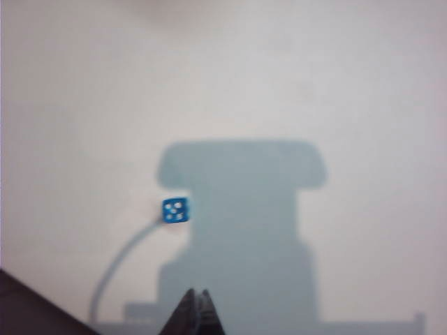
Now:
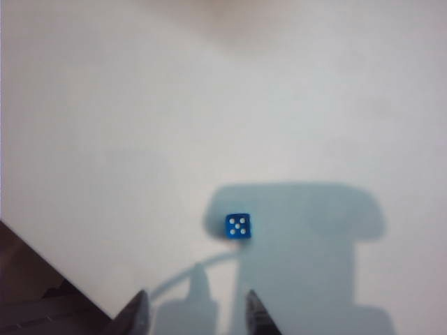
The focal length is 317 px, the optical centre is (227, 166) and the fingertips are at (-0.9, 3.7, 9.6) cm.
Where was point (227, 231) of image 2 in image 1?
[164, 216]
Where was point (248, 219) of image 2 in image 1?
[185, 203]
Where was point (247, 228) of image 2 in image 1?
[184, 212]
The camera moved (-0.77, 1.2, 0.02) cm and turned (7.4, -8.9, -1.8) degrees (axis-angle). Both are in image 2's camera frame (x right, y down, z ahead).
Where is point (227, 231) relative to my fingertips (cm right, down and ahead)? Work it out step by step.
Same point in image 1: (164, 216)
Lens distortion: small
Without the rotation = (164, 216) rotated by (-7.4, 8.9, 1.8) degrees = (211, 256)
Disparity in y = 256 − 231 = 25 px
Pixels from centre = 256 − 166 = 90 px
Depth = (focal length × move down − pixels from centre × move ahead) / disparity = (317 × 1.2 − 90 × 0.02) / 25 = (380.4 − 1.8) / 25 = 378.6 / 25 = 15.1 cm
Right of the camera = (x − centre x) × depth / focal length = (227 − 227) × 15.1 / 317 = 0.0 cm
Down from the camera = (y − centre y) × depth / focal length = (231 − 166) × 15.1 / 317 = 3.1 cm
Offset = (right, down, depth) − fingertips = (0.0, 3.1, 15.1) − (-0.9, 3.7, 9.6) = (0.9, -0.6, 5.5) cm
Would closing now pinch that exact spot? no
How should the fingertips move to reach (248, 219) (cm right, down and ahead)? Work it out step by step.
Same point in image 1: (185, 203)
Lens distortion: small
Without the rotation = (185, 203) rotated by (-7.4, 8.9, 1.8) degrees = (232, 244)
Disparity in y = 244 − 219 = 25 px
Pixels from centre = 244 − 166 = 78 px
Depth = (focal length × move down − pixels from centre × move ahead) / disparity = (317 × 1.2 − 78 × 0.02) / 25 = (380.4 − 1.56) / 25 = 378.84 / 25 = 15.2 cm
Right of the camera = (x − centre x) × depth / focal length = (248 − 227) × 15.2 / 317 = 1.0 cm
Down from the camera = (y − centre y) × depth / focal length = (219 − 166) × 15.2 / 317 = 2.5 cm
Offset = (right, down, depth) − fingertips = (1.0, 2.5, 15.2) − (-0.9, 3.7, 9.6) = (1.9, -1.2, 5.6) cm
Would closing now pinch that exact spot? no
